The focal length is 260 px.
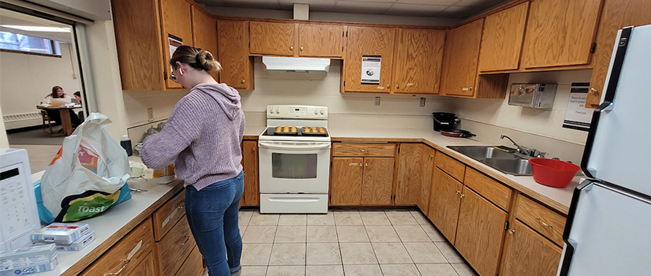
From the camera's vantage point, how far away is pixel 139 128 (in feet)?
6.43

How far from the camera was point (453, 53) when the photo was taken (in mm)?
2787

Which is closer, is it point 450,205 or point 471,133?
point 450,205

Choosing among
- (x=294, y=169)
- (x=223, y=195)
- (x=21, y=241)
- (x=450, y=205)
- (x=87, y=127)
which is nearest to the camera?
(x=21, y=241)

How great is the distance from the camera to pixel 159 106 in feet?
7.38

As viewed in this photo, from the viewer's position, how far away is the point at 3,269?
28.3 inches

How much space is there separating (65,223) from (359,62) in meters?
2.61

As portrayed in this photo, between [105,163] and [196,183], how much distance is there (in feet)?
1.19

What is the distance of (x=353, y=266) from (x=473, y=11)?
2.97m

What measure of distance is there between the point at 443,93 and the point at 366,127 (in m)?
0.99

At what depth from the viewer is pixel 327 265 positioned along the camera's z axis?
2051mm

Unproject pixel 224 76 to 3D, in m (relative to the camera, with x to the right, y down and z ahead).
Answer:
(-1.10, -0.67, 2.79)

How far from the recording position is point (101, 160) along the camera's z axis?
1.07 m

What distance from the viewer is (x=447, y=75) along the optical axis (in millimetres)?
2891

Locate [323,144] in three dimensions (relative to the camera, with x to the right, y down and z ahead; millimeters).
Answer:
(-16, 68, 2604)

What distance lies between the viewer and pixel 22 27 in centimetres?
123

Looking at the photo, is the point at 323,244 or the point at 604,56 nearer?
the point at 604,56

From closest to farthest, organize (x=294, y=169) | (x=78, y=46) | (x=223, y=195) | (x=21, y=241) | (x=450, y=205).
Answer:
1. (x=21, y=241)
2. (x=223, y=195)
3. (x=78, y=46)
4. (x=450, y=205)
5. (x=294, y=169)

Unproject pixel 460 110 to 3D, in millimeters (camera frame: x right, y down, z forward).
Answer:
(1690, -351, 3201)

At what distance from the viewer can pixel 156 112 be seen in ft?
7.27

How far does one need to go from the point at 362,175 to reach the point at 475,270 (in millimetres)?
1283

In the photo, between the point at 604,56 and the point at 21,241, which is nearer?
the point at 21,241

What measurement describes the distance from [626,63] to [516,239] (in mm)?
1126
